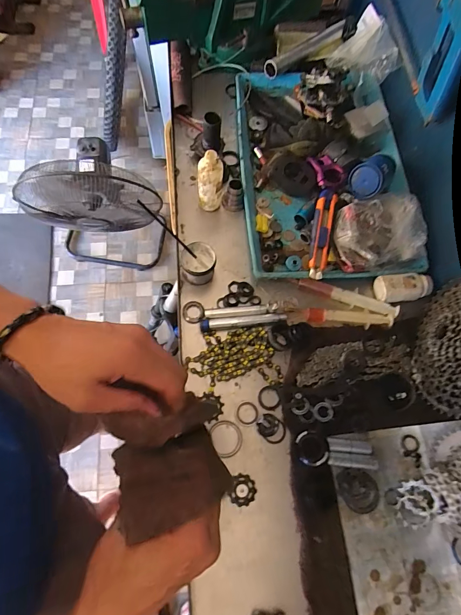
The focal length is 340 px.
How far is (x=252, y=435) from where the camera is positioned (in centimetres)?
49.4

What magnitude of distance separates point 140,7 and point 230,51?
0.610 feet

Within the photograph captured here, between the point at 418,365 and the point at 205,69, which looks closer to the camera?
the point at 418,365

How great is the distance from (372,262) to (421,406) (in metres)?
0.225

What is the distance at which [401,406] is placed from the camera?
1.675 feet

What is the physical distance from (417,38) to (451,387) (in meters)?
0.538

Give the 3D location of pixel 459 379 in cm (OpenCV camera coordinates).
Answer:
(28.4, 8.9, 42.6)

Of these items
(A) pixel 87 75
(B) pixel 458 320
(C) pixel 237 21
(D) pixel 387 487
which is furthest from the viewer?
(A) pixel 87 75

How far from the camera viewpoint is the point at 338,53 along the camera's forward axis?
0.714 metres

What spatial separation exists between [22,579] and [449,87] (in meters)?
0.790

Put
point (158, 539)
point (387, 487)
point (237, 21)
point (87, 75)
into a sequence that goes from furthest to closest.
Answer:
point (87, 75) > point (237, 21) > point (387, 487) > point (158, 539)

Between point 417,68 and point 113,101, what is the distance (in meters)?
1.132

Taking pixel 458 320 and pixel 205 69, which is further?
pixel 205 69

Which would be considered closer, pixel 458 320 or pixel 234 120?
pixel 458 320

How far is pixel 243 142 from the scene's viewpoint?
65.2cm

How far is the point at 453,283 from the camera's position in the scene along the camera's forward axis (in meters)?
0.499

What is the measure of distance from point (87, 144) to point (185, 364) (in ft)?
3.467

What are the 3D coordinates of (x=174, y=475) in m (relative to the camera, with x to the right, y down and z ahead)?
(-0.043, 0.128, 0.262)

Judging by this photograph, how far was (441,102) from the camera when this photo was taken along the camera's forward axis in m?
0.505

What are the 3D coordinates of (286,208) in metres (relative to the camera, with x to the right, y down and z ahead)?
(0.101, -0.180, 0.625)

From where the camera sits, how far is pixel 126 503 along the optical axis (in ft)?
0.842

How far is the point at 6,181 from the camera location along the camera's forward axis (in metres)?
1.694

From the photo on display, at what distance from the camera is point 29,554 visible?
0.367 meters
